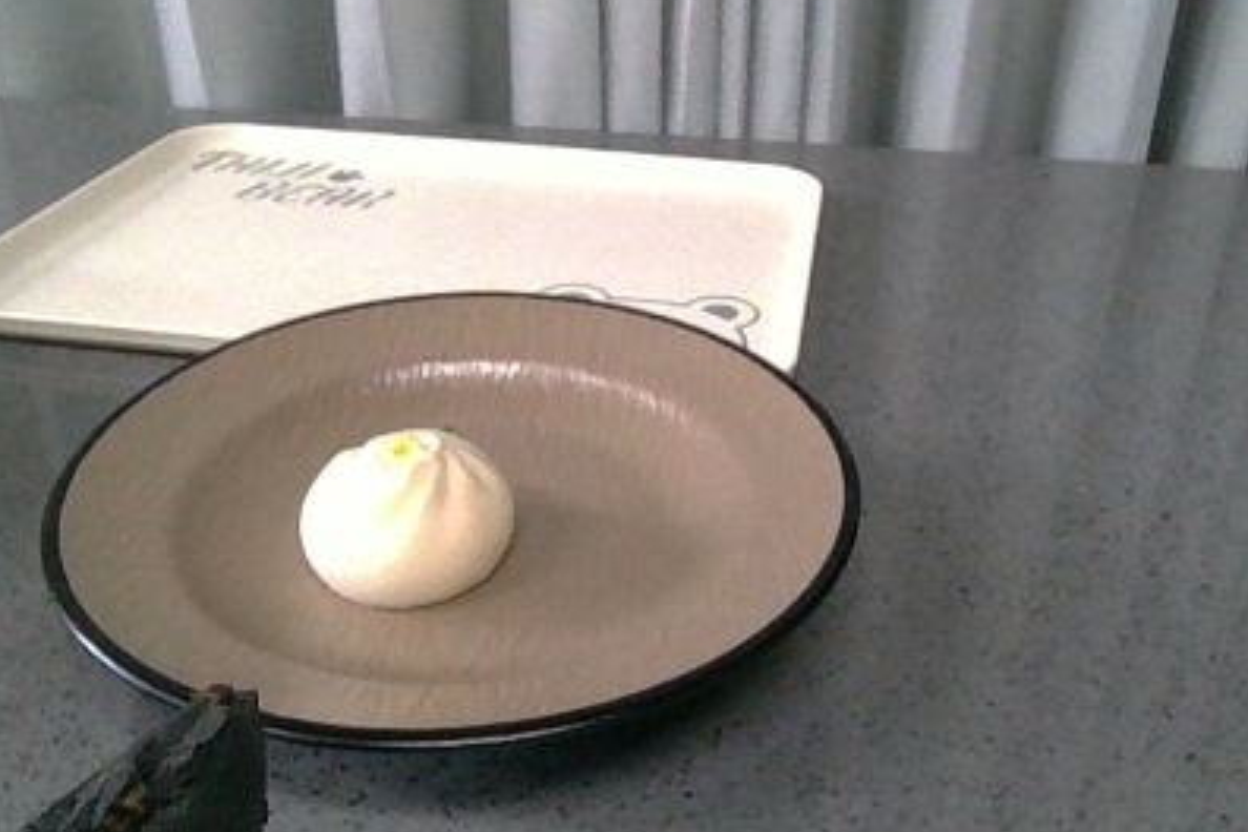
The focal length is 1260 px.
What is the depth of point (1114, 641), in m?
0.364
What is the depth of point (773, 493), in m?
0.358
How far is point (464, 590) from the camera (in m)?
0.338
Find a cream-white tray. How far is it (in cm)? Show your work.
Location: (228, 231)
Edges: (6, 231), (812, 256)
Size in pixels = √((812 - 6)² + (256 - 231)²) = 806 px
Actual size ≈ 38.4 cm
Distance from the camera = focal length · actual size / size in pixels = 1260 · 38.4 / 806 = 60.0 cm
